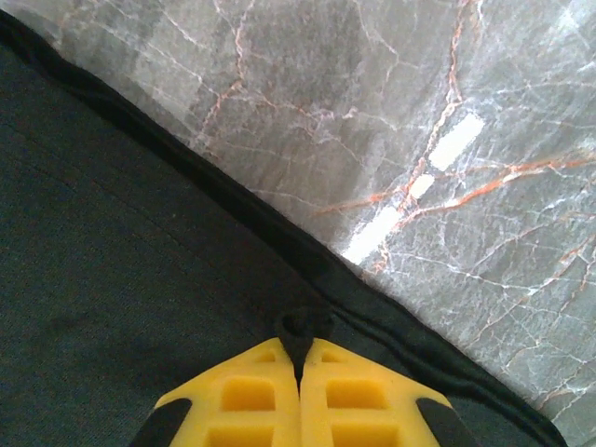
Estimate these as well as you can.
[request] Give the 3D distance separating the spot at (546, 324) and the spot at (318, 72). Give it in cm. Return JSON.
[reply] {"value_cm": 11.5}
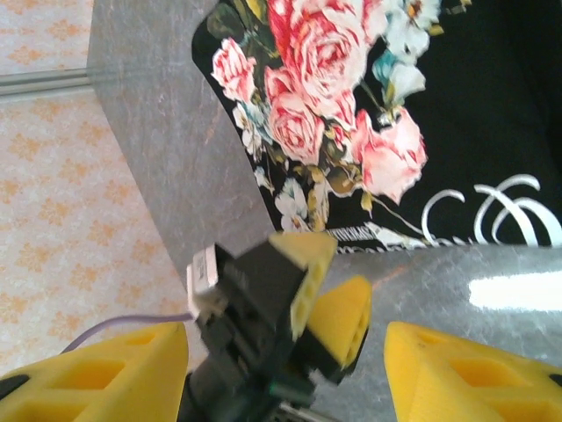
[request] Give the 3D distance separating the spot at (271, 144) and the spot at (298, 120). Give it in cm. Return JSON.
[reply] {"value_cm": 4.7}
